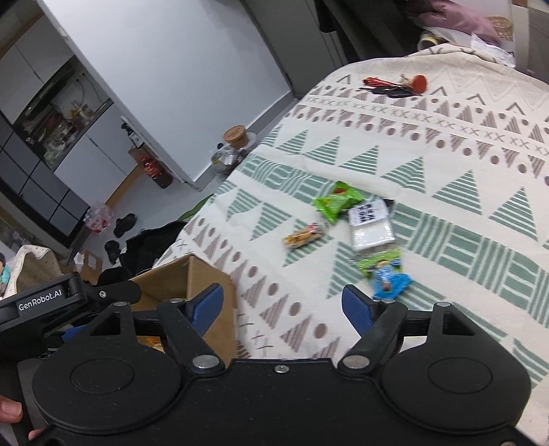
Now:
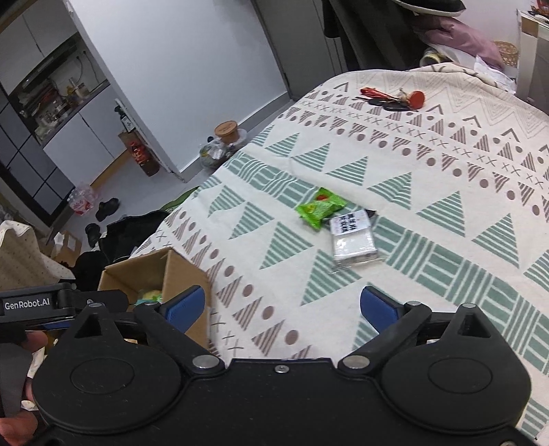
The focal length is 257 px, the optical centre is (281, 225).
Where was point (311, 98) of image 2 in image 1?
[315, 94]
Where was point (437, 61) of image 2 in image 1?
[435, 43]
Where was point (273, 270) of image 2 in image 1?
[296, 266]
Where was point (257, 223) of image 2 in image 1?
[276, 222]
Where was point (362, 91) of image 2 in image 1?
[365, 81]
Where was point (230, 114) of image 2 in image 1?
[237, 119]
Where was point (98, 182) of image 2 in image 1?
[113, 199]
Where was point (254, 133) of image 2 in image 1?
[263, 135]
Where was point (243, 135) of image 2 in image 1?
[253, 138]
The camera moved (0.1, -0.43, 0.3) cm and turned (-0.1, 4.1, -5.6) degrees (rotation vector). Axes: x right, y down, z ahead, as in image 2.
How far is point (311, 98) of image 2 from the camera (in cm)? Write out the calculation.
Same point in image 1: (315, 94)
Lens distortion: too large to triangulate
Estimated depth ≈ 58.2 cm
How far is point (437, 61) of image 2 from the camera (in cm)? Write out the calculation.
Same point in image 1: (435, 43)
Lens distortion: too large to triangulate
Estimated depth ≈ 50.6 cm
